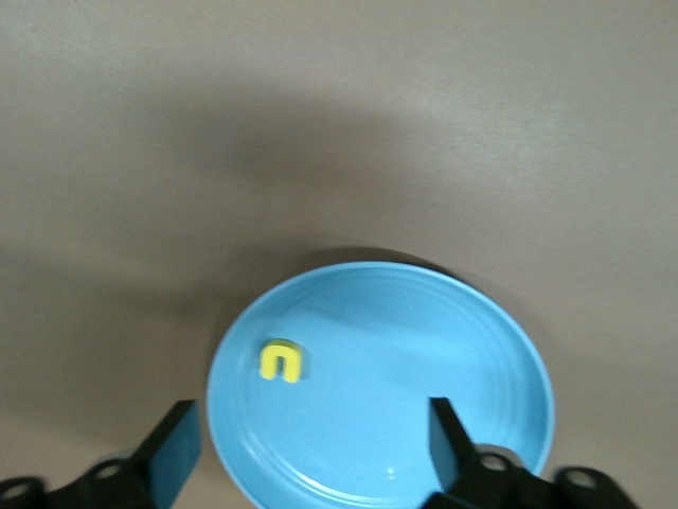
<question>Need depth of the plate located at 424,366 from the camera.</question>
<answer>24.5 cm</answer>
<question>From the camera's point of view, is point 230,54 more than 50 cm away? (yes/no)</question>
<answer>no</answer>
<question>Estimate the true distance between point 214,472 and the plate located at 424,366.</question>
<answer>16.9 cm</answer>
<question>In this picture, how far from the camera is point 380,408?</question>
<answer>25.5 cm</answer>
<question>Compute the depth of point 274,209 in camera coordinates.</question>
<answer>23.1 cm</answer>
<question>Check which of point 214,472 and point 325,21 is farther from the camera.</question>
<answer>point 214,472</answer>
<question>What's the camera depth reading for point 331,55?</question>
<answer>20.6 cm</answer>
